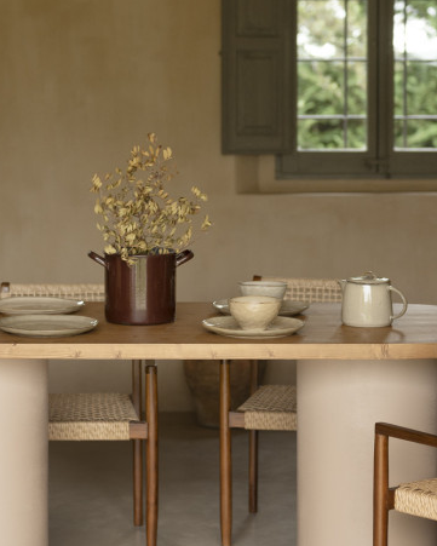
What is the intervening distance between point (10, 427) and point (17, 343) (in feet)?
0.99

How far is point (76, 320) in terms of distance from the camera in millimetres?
3453

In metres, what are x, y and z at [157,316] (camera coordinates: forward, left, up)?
(3.56, 0.18, -0.13)

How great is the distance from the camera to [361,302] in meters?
3.50

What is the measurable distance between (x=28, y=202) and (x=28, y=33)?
2.87ft

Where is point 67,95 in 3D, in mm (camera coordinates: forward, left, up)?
(6117, 779, 916)

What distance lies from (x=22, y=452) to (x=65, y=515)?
42.3 inches

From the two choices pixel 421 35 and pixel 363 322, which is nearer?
pixel 363 322

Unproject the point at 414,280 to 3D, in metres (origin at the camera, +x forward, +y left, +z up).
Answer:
(6.32, -1.01, -0.03)

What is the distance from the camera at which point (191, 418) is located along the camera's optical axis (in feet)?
20.1

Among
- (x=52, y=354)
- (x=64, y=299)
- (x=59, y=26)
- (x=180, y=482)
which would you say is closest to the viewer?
(x=52, y=354)

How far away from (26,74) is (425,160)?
216 cm

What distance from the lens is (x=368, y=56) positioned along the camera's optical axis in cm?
643

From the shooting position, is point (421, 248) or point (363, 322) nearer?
point (363, 322)

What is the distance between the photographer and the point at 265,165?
6.43 meters

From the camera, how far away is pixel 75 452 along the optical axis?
533 cm

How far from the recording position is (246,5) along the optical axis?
6157 mm

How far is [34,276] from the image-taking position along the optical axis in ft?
20.3

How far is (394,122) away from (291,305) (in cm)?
290

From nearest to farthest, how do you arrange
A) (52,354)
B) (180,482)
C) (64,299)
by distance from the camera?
(52,354)
(64,299)
(180,482)

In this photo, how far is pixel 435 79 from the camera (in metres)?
6.53

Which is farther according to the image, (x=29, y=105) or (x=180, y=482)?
(x=29, y=105)

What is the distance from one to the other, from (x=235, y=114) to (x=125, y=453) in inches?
74.5
